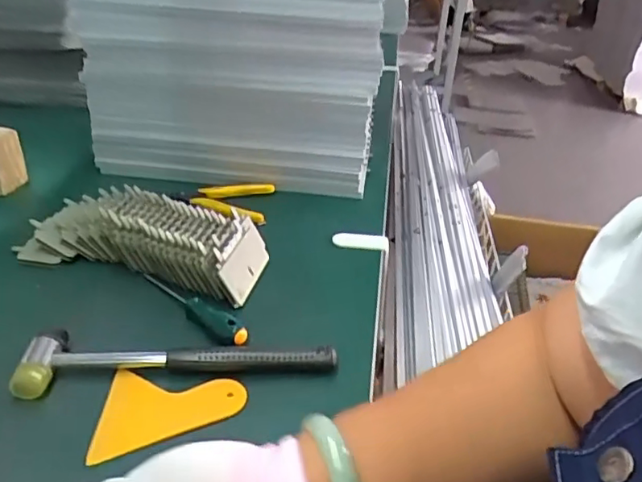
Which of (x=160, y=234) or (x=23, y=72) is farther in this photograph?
(x=23, y=72)

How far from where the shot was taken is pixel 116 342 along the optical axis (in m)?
0.50

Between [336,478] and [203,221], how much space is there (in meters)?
0.32

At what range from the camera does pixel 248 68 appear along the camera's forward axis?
629 mm

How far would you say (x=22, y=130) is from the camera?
0.88 metres

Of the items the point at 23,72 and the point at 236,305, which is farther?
the point at 23,72

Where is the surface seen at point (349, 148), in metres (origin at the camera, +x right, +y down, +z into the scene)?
(0.034, -0.111, 0.677)

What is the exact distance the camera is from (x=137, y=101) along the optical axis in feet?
2.26

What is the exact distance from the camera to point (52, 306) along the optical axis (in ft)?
1.72

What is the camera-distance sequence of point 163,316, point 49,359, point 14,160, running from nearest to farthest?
point 49,359, point 163,316, point 14,160

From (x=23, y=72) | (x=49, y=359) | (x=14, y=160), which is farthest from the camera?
(x=23, y=72)

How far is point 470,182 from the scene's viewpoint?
3.693 ft

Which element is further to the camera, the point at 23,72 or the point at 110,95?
the point at 23,72

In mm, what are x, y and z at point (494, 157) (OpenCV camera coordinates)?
(328, -158, 1046)

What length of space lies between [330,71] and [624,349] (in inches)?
18.74

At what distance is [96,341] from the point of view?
0.50 meters

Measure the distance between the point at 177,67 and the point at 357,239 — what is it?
283 mm

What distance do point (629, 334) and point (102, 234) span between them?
1.562 feet

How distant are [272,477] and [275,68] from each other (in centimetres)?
45.8

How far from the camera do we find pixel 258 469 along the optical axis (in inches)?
12.20

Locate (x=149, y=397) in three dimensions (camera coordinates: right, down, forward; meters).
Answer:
(-0.127, 0.117, 0.431)

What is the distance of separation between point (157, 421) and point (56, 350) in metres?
0.11

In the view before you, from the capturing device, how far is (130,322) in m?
0.51
